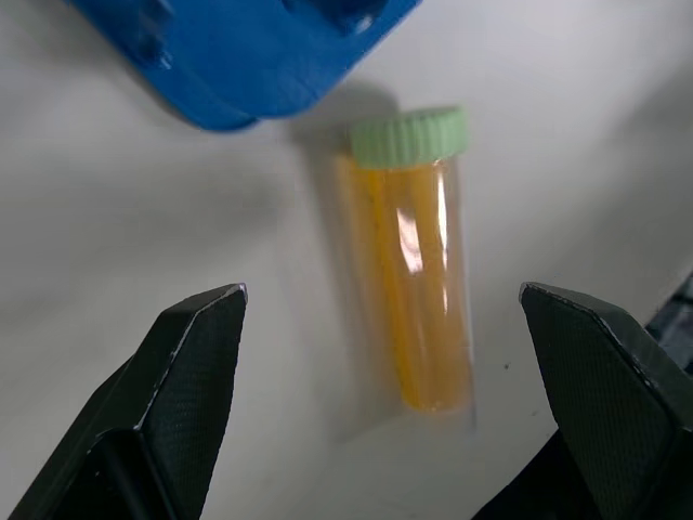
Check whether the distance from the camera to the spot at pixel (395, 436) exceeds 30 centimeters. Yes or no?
No
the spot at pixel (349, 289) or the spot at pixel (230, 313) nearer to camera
The spot at pixel (230, 313)
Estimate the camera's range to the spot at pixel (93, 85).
10.6 centimeters
